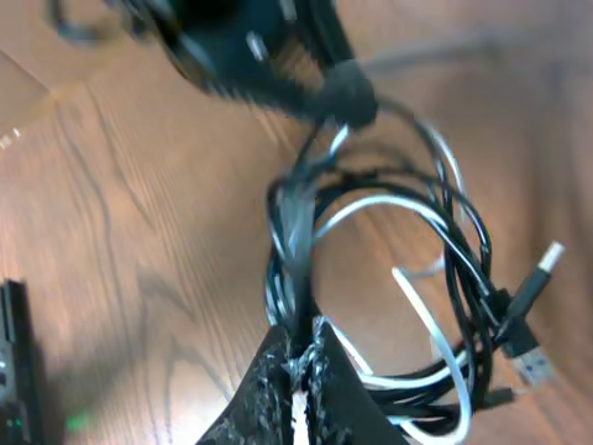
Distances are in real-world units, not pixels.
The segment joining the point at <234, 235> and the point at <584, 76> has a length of 37.3 cm.
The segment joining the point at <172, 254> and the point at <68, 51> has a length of 49.3 cm.
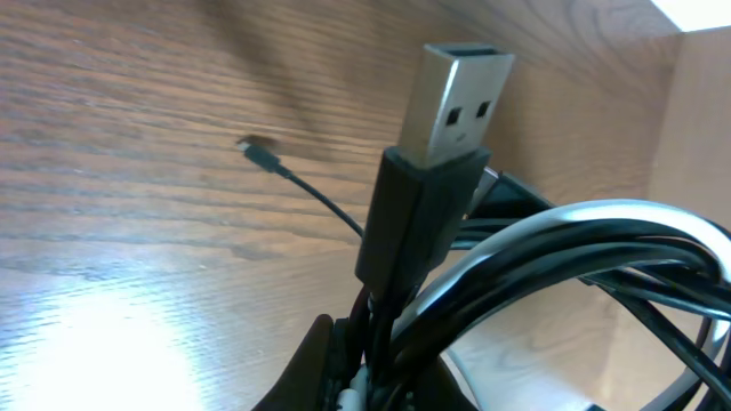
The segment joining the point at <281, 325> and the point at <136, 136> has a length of 16.5 cm.
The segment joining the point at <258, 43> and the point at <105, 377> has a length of 22.0 cm.
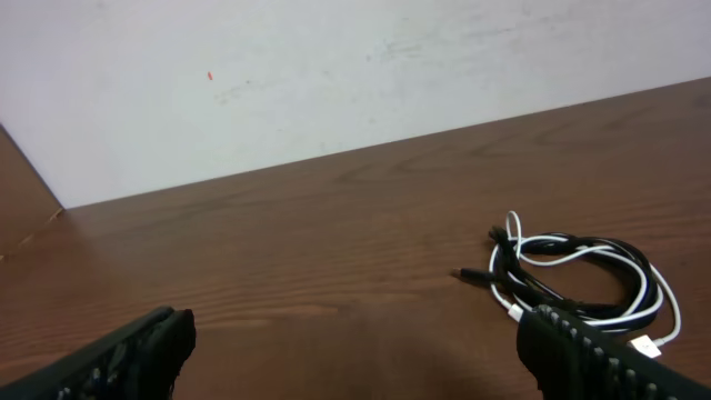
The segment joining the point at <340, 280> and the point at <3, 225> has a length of 56.7 cm.
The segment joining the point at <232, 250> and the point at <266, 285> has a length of 9.0 cm.
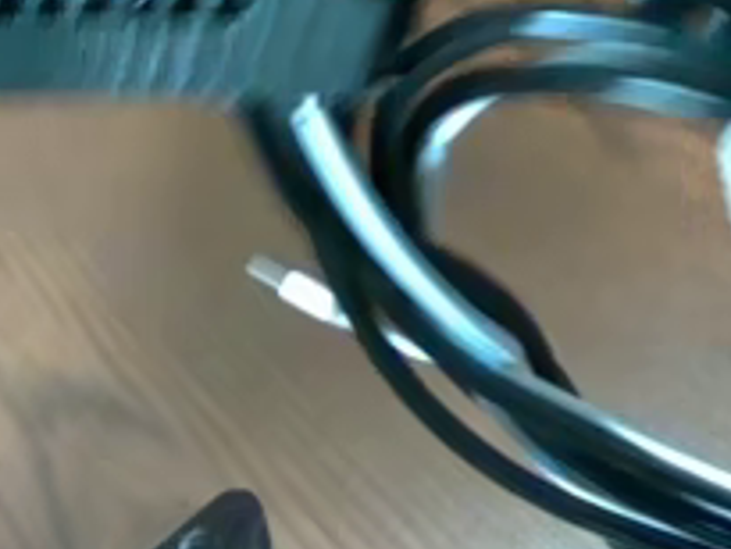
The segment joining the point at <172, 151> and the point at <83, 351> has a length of 9.3 cm.
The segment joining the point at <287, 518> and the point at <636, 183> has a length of 17.6 cm.
